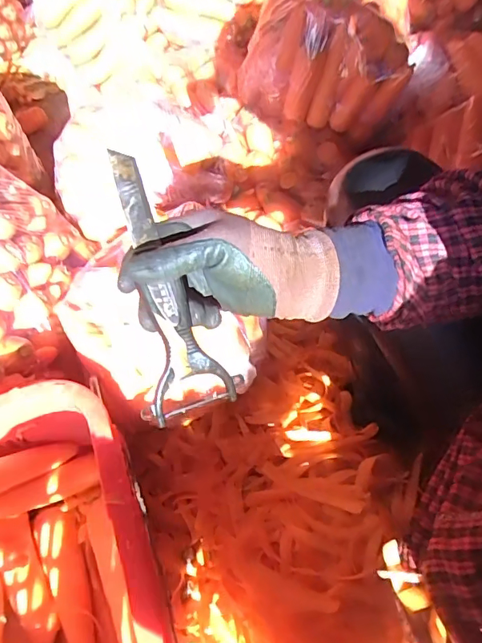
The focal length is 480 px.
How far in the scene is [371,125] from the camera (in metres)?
0.844

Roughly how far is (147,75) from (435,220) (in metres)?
0.727

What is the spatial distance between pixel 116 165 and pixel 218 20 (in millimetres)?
800

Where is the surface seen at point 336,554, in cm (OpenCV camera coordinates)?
(10.2, 24.8, 50.9)

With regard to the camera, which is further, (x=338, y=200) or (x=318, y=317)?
(x=338, y=200)

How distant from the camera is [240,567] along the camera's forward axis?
0.545 metres

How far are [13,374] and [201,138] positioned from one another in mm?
492

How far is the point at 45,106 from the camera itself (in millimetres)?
1166

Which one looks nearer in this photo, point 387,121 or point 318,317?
point 318,317

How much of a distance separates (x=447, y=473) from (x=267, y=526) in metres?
0.235

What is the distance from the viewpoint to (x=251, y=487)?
1.985 ft

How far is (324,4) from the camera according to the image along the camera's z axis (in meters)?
0.699

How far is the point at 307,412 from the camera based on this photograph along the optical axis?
653 mm

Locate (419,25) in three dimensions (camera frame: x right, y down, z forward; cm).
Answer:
(34.6, -57.4, 92.4)

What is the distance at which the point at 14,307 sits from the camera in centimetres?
64.0

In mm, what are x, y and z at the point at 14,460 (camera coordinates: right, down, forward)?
(-262, 160, 549)

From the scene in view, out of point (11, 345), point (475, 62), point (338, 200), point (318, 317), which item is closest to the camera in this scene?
point (318, 317)

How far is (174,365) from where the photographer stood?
0.328 m

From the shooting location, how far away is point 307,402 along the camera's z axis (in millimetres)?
658

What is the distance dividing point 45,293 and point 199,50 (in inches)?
25.30

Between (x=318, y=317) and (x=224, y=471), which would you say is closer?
(x=318, y=317)

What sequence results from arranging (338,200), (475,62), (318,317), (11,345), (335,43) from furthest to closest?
(475,62) → (335,43) → (11,345) → (338,200) → (318,317)

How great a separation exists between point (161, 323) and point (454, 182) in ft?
0.823
